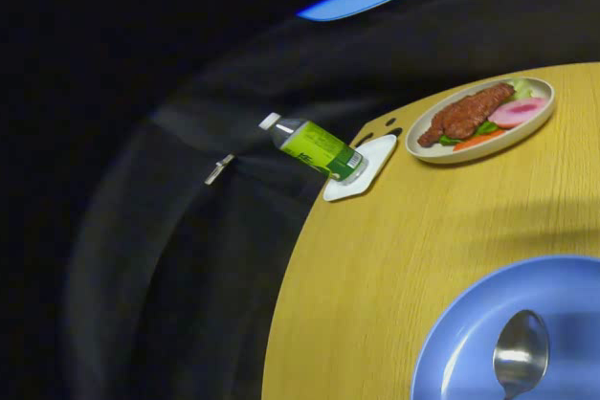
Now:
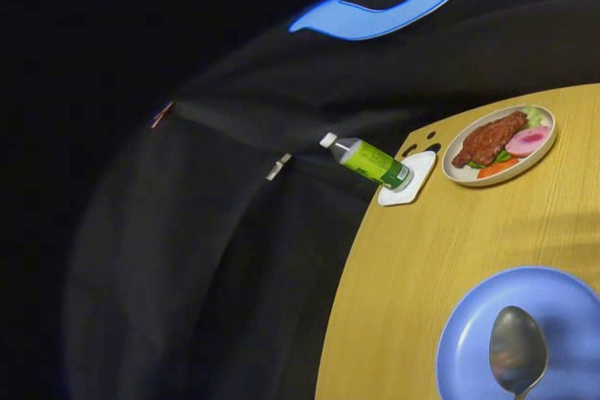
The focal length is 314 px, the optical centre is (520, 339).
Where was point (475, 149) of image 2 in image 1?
[448, 123]
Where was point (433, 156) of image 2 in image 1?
[394, 139]
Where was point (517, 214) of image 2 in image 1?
[513, 191]
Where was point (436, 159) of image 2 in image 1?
[398, 141]
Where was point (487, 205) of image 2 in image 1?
[468, 184]
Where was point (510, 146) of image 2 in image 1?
[495, 118]
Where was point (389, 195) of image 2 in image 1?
[338, 188]
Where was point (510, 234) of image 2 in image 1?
[506, 216]
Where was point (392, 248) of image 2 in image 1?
[341, 248]
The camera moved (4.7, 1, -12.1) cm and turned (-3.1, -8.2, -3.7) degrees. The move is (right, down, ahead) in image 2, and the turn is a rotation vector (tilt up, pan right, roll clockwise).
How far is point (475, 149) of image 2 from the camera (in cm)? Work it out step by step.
Match in image 1: (448, 123)
Lens distortion: too large to triangulate
Depth ≈ 41.9 cm
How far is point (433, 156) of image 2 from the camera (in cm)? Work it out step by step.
Match in image 1: (394, 139)
Lens distortion: too large to triangulate
Depth ≈ 50.4 cm
